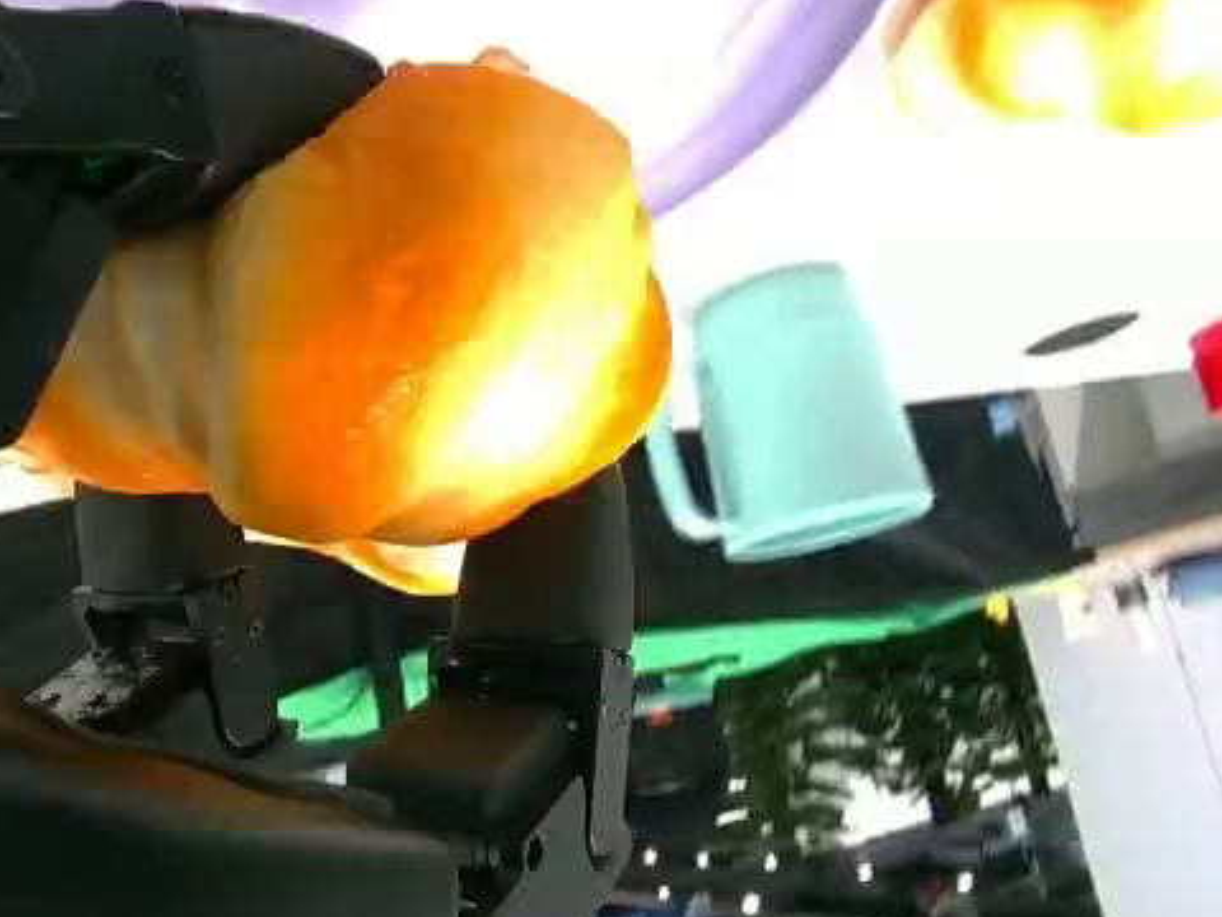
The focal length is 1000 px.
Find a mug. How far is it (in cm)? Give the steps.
Location: (805, 426)
Edges: (725, 291), (816, 550)
Size in pixels = √((816 − 725)² + (550 − 291)²) = 275 px
Actual size ≈ 10.5 cm
Depth = focal length × actual size / size in pixels = 1000 × 10.5 / 275 = 38.2 cm
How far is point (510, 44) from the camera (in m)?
0.211
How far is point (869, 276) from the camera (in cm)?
38.5
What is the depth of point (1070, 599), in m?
2.228
